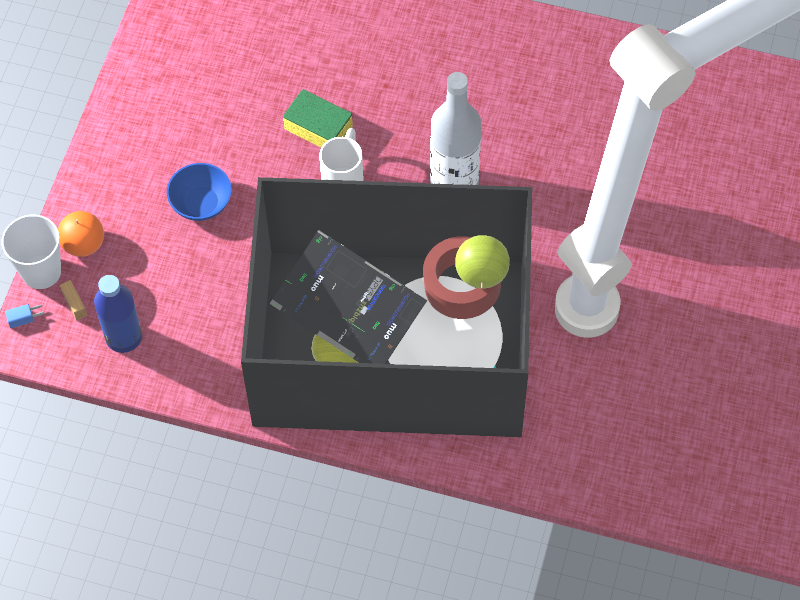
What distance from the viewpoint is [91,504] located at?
380.7 centimetres

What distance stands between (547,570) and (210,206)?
38.88 inches

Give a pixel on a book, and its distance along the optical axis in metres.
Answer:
[348, 301], 2.979 metres

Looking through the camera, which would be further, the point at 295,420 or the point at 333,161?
the point at 333,161

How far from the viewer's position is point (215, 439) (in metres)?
3.865

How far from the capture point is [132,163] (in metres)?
3.281

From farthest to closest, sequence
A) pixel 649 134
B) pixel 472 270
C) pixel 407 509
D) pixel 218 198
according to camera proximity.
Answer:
pixel 407 509
pixel 218 198
pixel 472 270
pixel 649 134

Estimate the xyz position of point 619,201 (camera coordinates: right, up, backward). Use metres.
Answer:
(0.301, 0.135, -2.829)

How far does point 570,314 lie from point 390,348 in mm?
309

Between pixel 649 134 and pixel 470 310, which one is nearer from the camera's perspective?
pixel 649 134

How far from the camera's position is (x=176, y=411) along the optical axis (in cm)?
308.0

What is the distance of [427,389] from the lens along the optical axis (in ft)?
9.589

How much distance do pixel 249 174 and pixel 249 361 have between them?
48.9 centimetres

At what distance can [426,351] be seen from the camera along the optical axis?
9.974 feet

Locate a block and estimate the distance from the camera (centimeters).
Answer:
(73,300), 313.7 centimeters

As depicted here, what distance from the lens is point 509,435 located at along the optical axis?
3.051 meters

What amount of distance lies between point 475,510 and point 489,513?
2.6cm

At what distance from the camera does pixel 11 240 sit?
3131 millimetres

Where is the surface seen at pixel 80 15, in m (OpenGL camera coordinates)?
(-0.668, 0.595, -4.316)
